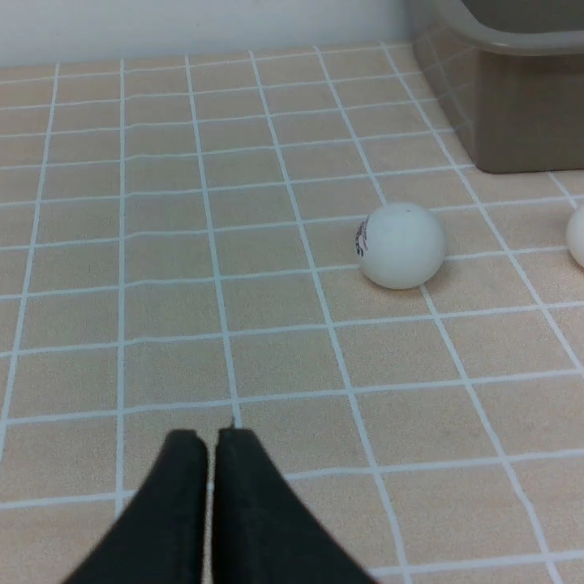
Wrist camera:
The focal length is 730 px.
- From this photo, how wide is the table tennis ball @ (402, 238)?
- 0.039 m
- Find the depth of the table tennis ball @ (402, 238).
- 0.321 m
